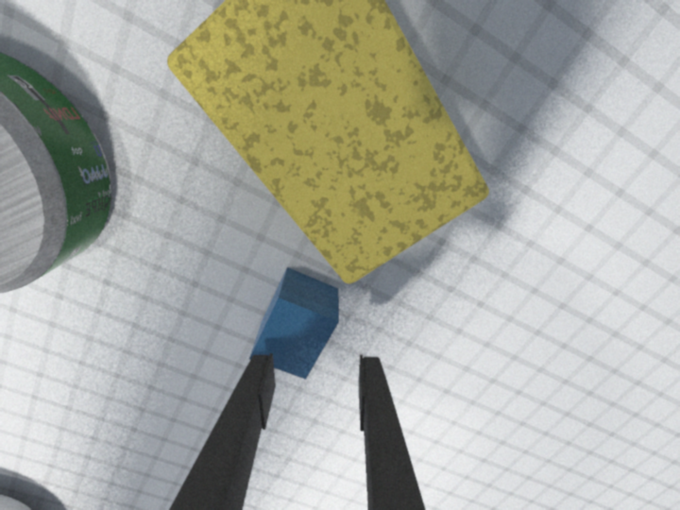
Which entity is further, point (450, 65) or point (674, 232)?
point (674, 232)

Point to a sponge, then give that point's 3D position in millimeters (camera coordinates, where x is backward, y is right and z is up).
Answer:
[332, 123], at (-103, -2, 39)

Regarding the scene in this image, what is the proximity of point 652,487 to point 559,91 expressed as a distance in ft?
0.88

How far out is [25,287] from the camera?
0.16 meters

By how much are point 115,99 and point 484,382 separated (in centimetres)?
21.8

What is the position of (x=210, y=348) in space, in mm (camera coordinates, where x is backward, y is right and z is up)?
(-179, -67, -49)

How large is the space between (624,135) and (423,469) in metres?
0.21

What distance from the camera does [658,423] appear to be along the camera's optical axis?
20.6 centimetres

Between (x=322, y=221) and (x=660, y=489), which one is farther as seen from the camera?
(x=660, y=489)

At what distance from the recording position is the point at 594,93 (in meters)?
0.13

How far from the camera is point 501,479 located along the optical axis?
22.5cm

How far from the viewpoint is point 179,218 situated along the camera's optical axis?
0.15 metres

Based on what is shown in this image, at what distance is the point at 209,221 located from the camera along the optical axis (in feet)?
0.50

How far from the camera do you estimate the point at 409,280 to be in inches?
6.48

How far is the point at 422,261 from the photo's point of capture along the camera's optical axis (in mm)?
161

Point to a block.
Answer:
(297, 323)

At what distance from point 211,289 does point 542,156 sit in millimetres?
157

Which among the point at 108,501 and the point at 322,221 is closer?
the point at 322,221

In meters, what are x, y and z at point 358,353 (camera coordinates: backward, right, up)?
(-0.182, 0.010, -0.052)
